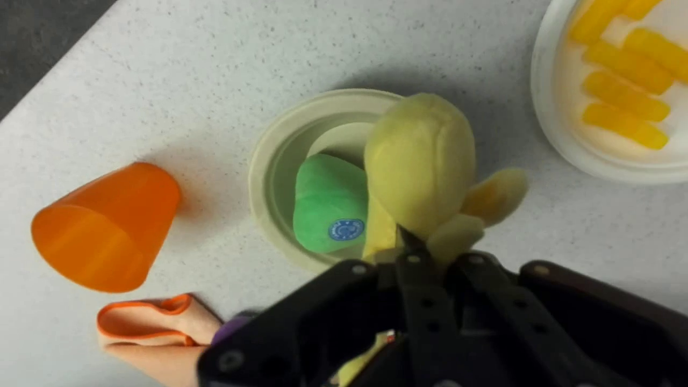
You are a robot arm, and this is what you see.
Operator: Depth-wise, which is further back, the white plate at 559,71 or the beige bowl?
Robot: The beige bowl.
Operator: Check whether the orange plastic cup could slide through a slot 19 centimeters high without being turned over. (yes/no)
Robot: Yes.
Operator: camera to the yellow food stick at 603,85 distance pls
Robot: Approx. 23.6 centimeters.
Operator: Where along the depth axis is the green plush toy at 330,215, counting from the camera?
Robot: Approx. 24.7 centimeters.
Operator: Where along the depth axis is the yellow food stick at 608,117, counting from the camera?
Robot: Approx. 24.6 centimeters.
